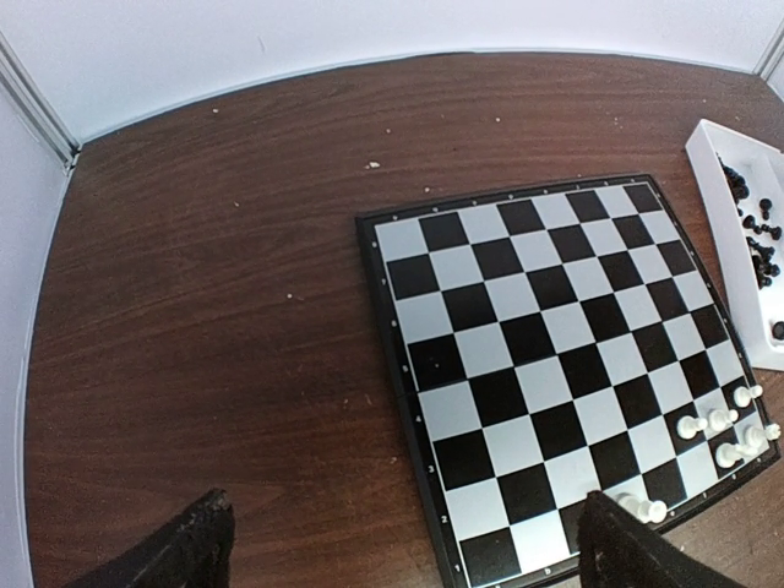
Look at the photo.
forward distance from the fingertips along the gripper's axis to the white pawn @ (x=690, y=425)	5 inches
finger-to-white tray @ (x=755, y=309) gap	13 inches
the white pawn @ (x=690, y=425) lateral offset from jaws	8 inches right
axial distance tip to the board @ (x=554, y=324)	7 inches
the board @ (x=554, y=324) horizontal side vs hand	right
